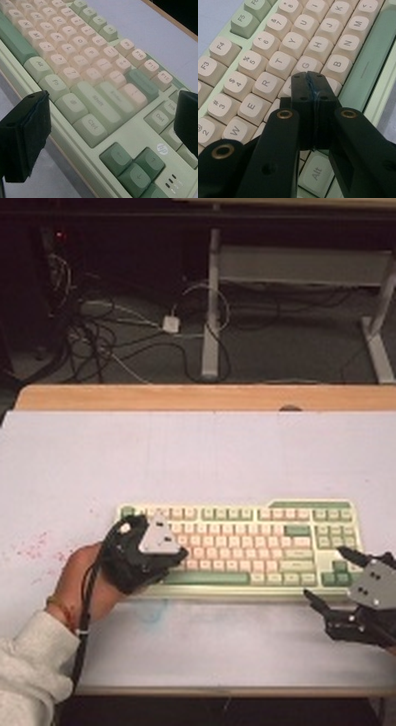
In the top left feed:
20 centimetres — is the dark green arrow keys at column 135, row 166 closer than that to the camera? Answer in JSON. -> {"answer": true}
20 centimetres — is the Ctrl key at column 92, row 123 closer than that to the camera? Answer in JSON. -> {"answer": true}
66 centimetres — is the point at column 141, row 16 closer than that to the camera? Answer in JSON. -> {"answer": true}
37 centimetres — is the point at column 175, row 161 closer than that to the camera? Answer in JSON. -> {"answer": true}
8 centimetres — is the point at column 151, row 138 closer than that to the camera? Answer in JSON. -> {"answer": false}
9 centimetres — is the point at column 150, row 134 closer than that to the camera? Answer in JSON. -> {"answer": false}
